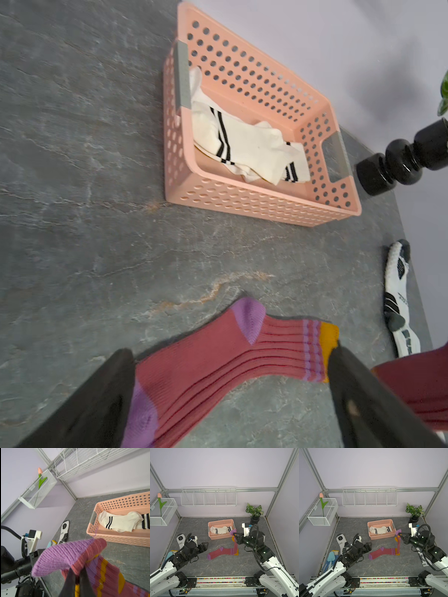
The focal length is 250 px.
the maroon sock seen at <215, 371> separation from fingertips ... 19 centimetres.
